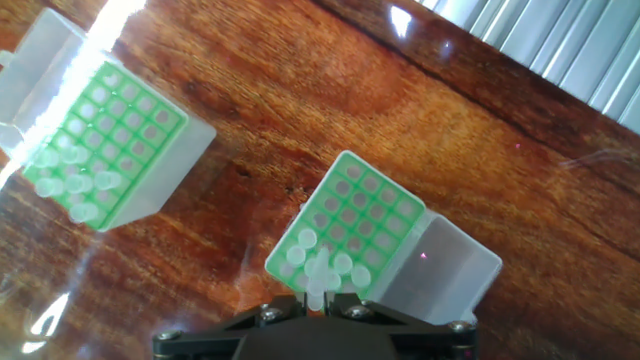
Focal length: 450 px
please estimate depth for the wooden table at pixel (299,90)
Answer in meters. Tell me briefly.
Along the camera's viewing axis, the wooden table at pixel (299,90) is 0.515 m out.
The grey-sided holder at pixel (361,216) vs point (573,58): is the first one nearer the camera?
yes
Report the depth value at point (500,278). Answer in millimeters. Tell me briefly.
The estimated depth of point (500,278) from the camera is 511 mm.
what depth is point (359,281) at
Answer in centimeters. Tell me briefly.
The camera is separated from point (359,281) by 36.7 cm.
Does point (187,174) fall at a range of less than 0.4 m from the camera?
no
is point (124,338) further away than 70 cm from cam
no
